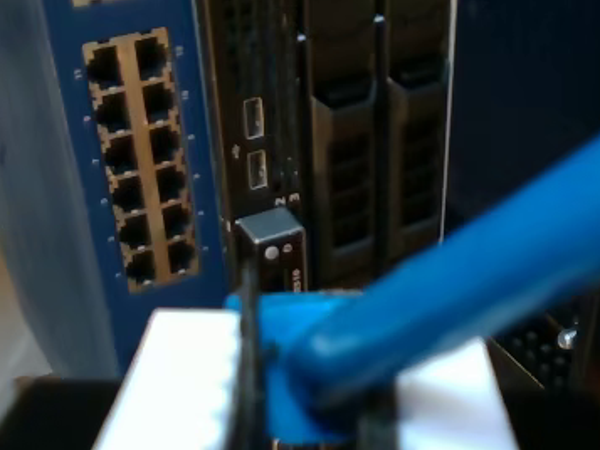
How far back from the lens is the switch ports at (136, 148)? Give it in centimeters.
About 33.8 centimeters.

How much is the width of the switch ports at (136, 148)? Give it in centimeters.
About 2.6 centimeters.

